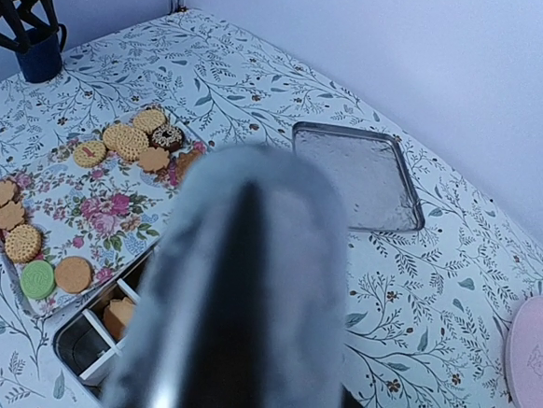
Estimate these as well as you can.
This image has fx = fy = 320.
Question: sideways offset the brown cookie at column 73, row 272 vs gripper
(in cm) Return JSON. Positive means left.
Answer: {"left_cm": 18.3}

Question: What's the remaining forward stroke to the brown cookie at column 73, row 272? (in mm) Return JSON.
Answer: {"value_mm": 163}

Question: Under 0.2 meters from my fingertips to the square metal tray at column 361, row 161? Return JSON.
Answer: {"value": false}

